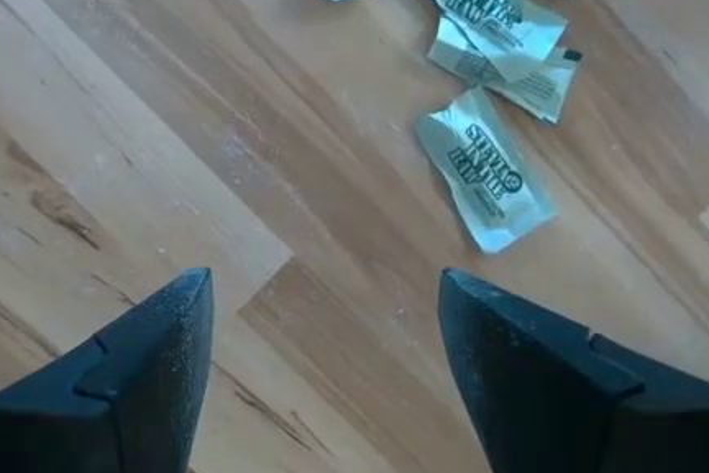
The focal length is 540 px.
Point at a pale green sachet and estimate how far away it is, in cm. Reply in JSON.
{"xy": [506, 204], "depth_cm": 21.4}
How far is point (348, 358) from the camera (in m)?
0.213
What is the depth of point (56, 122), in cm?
20.0
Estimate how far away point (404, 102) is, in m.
0.212
